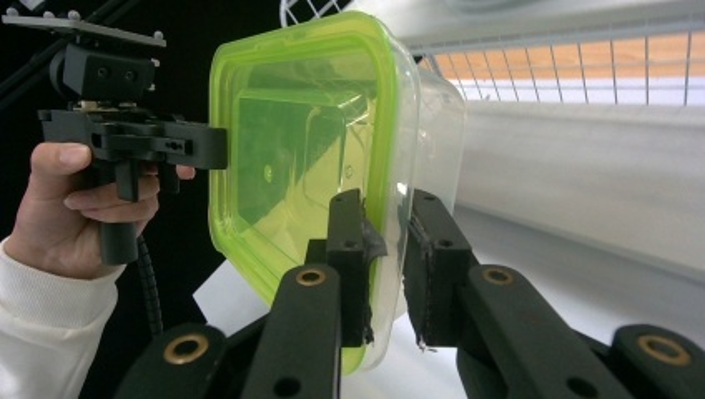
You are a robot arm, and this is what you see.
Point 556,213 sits 12.2 inches from the camera.
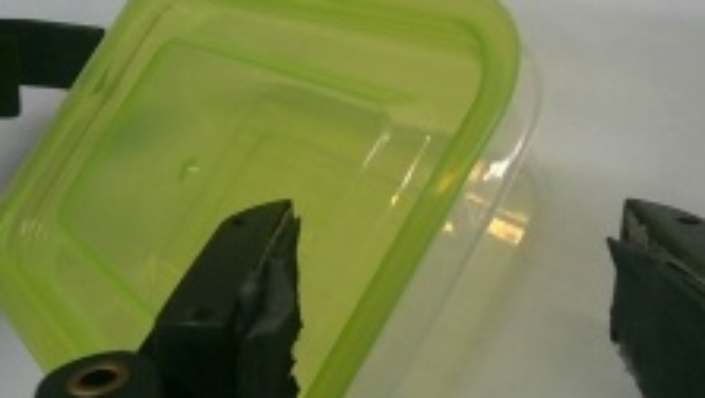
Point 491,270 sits 6.4 inches from the camera.
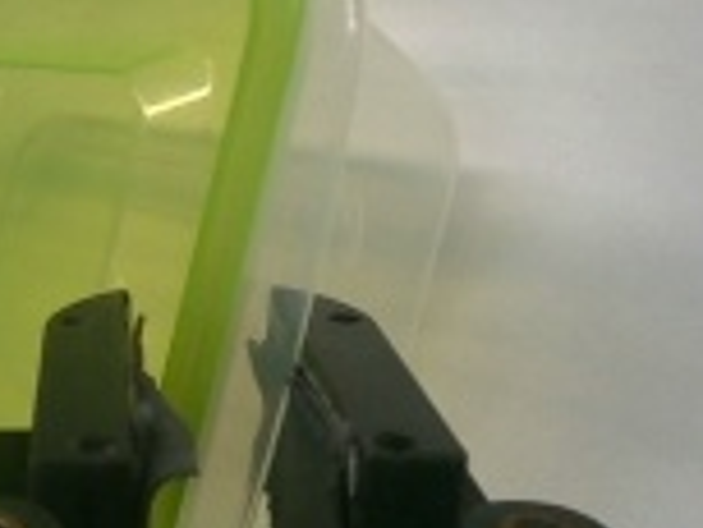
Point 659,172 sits 5.9 inches from the camera.
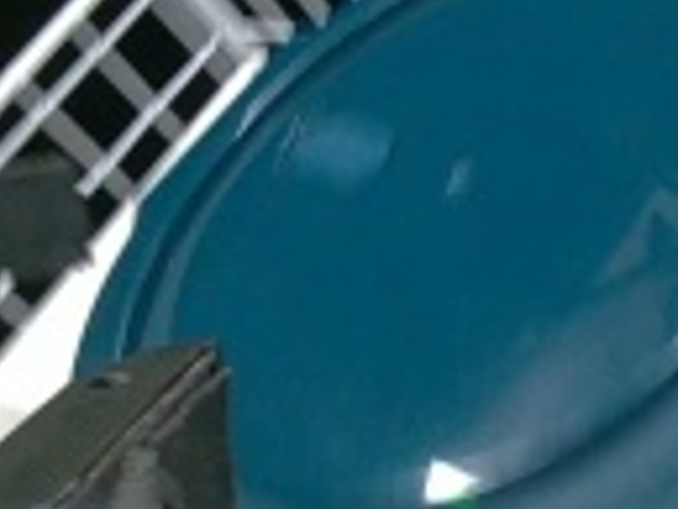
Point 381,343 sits 6.7 inches from the camera.
